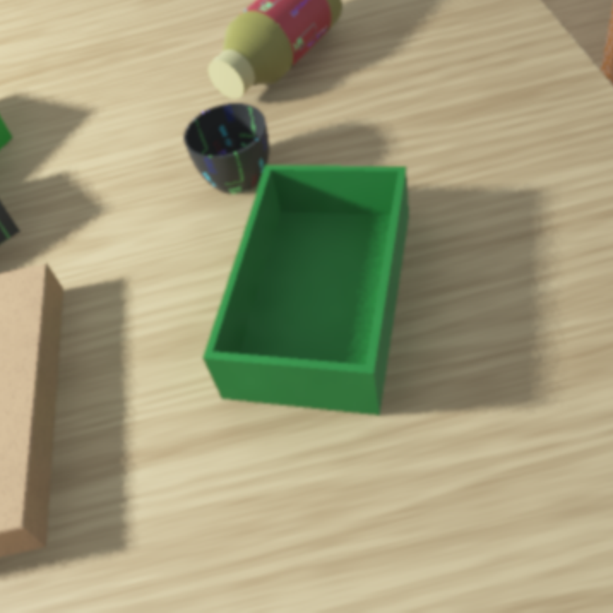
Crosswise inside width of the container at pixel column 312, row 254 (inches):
3
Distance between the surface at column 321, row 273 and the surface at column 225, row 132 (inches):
5
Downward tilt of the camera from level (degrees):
52
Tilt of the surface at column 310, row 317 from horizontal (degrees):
0
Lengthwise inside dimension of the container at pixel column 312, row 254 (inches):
5
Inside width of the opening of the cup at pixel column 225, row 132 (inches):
2
